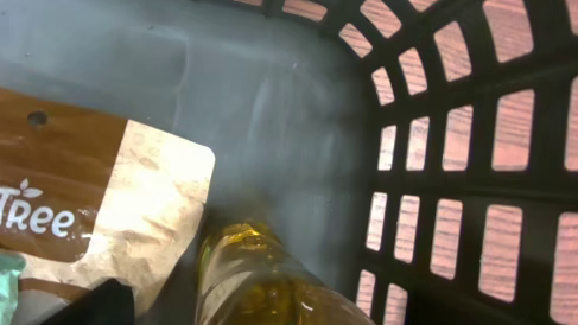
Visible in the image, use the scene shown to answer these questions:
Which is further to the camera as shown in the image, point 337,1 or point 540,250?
point 337,1

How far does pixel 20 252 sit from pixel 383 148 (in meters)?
0.154

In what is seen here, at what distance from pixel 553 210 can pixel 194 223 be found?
0.441 ft

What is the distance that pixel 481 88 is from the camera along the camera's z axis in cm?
12.8

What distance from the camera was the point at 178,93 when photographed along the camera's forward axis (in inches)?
7.28

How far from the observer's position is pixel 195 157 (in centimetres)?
18.1

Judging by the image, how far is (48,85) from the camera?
6.78 inches

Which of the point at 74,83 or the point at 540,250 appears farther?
the point at 74,83

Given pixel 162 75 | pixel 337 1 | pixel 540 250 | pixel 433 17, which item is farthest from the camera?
pixel 162 75

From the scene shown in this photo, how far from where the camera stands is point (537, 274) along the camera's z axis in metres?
0.101

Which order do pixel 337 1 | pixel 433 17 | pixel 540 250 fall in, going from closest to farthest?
pixel 540 250, pixel 433 17, pixel 337 1

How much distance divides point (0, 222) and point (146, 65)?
92 millimetres

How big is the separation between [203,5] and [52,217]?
11.3cm

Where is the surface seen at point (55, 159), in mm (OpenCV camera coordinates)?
(-92, -1, 146)

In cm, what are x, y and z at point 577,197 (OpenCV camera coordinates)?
(6.8, 0.8, 9.5)

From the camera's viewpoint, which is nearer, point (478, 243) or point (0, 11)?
point (478, 243)

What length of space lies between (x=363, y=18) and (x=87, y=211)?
13.6cm

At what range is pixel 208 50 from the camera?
188 mm

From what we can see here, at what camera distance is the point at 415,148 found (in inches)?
6.25

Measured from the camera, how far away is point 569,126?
0.326 ft

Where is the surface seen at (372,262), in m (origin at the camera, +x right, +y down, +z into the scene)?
(0.037, 0.045, 0.175)

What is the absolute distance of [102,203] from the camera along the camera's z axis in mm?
148

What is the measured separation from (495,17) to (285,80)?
10.0cm
